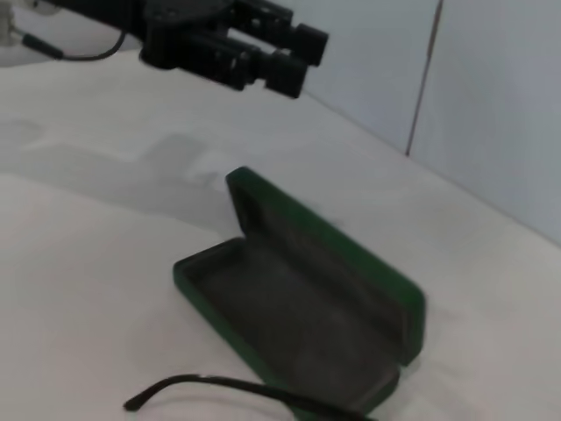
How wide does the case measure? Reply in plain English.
The case: about 9.3 centimetres.
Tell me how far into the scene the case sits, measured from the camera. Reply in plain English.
About 33.5 centimetres.
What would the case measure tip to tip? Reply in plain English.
Approximately 14.8 centimetres.
